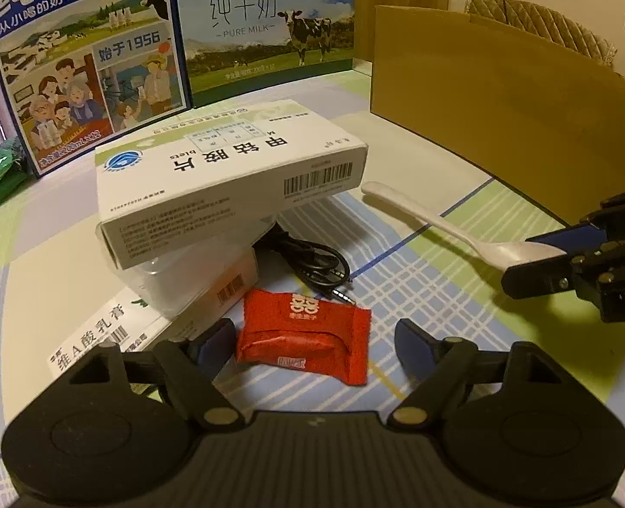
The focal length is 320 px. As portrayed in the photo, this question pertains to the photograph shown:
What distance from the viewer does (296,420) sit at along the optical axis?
59mm

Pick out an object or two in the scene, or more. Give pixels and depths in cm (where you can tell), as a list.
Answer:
- red snack packet (303, 337): 14.3 cm
- white medicine box (231, 184): 11.6 cm
- black cable (314, 263)
- table (427, 297): 17.6 cm

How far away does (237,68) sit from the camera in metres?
0.364

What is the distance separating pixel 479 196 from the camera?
23.8 centimetres

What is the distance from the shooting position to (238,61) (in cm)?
35.8

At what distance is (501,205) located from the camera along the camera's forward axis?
23.1cm

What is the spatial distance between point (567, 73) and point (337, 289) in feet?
0.744

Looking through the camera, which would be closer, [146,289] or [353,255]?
[146,289]

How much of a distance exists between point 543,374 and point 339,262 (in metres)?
0.137

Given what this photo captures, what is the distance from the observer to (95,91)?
10.65 inches

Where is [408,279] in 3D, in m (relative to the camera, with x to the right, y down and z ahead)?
(0.057, 0.015, 0.185)

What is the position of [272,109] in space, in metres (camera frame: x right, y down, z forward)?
(-0.023, -0.080, 0.165)

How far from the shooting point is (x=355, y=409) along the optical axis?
0.134 metres

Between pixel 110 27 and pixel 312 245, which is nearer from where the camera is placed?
pixel 312 245

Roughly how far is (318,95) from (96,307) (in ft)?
1.160

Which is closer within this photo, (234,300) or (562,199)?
(234,300)

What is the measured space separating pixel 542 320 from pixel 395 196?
13.1cm

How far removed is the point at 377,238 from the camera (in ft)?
0.682
